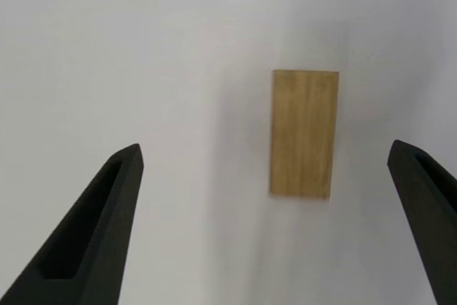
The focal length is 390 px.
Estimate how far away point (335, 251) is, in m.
0.222
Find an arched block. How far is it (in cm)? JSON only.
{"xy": [305, 133], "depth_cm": 17.5}
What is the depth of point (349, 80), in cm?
19.7
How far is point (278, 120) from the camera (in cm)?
17.5
